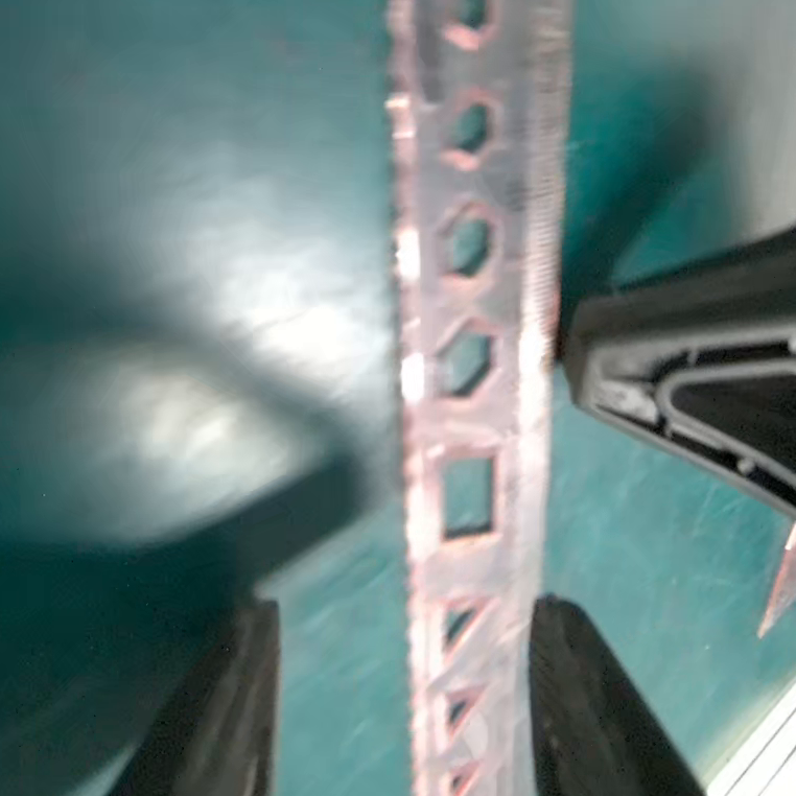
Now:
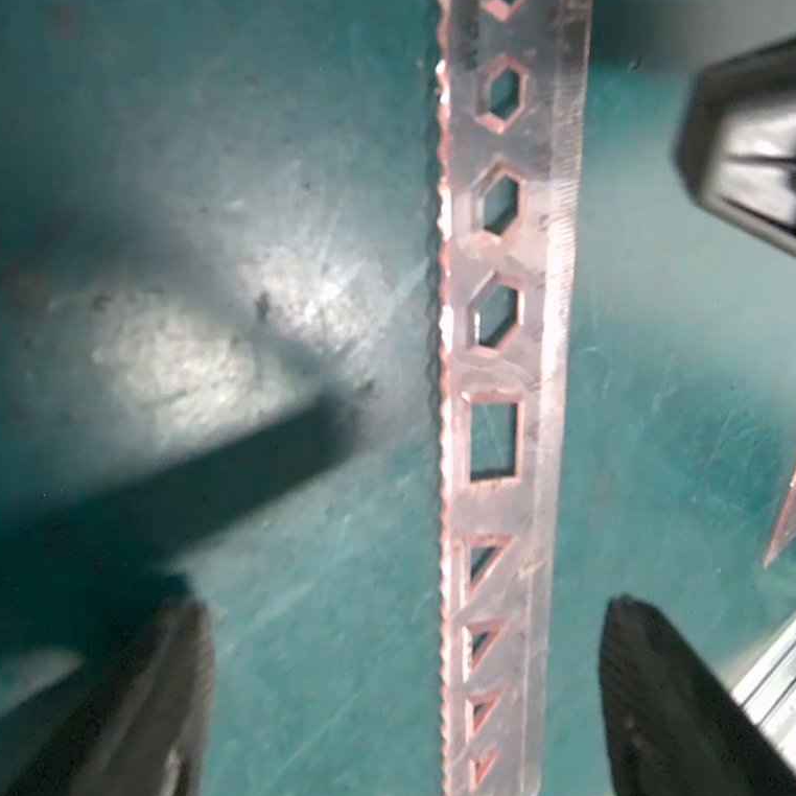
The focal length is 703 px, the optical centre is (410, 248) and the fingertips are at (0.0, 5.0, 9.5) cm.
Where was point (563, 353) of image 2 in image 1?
[545, 403]
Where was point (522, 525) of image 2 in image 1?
[502, 586]
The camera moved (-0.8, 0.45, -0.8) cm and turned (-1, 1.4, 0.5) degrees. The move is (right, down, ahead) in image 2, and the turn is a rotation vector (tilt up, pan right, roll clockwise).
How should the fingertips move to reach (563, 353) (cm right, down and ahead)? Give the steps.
Match in image 1: (545, 403)
Lens distortion: small
Without the rotation = (545, 403) rotated by (1, -1.4, -0.5) degrees = (528, 388)
Shift in x = 528 - 563 = -35 px
Pixels from centre = 528 - 410 = 118 px
Depth = (focal length * move right - pixels from centre * move ahead) / shift = (703 * (-0.8) - 118 * (-0.8)) / (-35) = (-562.4 - (-94.4)) / (-35) = -468 / (-35) = 13.4 cm
Right of the camera = (x - centre x) * depth / focal length = (563 - 410) * 13.4 / 703 = 2.9 cm
Down from the camera = (y - centre y) * depth / focal length = (353 - 248) * 13.4 / 703 = 2.0 cm
From the fingertips = (right, down, depth) - fingertips = (2.9, 2.0, 13.4) - (0.0, 5.0, 9.5) = (2.9, -3.0, 3.9) cm
Would the fingertips close on that exact spot? no
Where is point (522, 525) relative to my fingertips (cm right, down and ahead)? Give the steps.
Match in image 1: (502, 586)
Lens distortion: small
Without the rotation = (502, 586) rotated by (1, -1.4, -0.5) degrees = (487, 569)
Shift in y = 569 - 525 = 44 px
Pixels from centre = 569 - 248 = 321 px
Depth = (focal length * move down - pixels from centre * move ahead) / shift = (703 * 0.45 - 321 * (-0.8)) / 44 = (316.35 - (-256.8)) / 44 = 573.15 / 44 = 13.0 cm
Right of the camera: about 2.1 cm
Down from the camera: about 4.8 cm
From the fingertips = (right, down, depth) - fingertips = (2.1, 4.8, 13.0) - (0.0, 5.0, 9.5) = (2.1, -0.2, 3.5) cm
Would the fingertips close on that exact spot? no
